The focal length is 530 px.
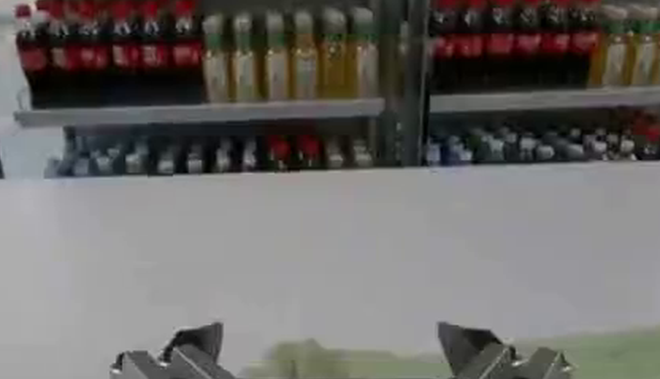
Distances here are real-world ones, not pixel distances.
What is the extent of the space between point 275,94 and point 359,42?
23.9cm

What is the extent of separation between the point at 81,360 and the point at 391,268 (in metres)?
0.223

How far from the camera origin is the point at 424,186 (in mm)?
563

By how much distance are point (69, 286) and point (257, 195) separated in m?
0.212

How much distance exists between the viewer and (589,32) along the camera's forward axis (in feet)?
4.374

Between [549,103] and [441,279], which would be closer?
[441,279]

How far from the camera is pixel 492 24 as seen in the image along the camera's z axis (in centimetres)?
130.8

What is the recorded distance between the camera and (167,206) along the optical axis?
51.1 centimetres

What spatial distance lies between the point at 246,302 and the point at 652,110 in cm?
163.9

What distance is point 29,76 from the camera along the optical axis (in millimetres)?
1219

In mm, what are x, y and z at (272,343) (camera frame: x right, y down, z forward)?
(-36, 94, 316)

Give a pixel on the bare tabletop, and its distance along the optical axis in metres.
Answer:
[189, 256], 0.419 metres

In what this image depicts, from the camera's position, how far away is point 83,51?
47.28 inches

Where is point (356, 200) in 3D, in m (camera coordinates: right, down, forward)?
(0.025, 0.011, 0.526)

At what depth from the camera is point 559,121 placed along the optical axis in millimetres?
1613

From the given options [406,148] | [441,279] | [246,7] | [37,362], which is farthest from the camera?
[246,7]

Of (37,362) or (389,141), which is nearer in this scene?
(37,362)

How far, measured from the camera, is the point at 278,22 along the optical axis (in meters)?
1.259
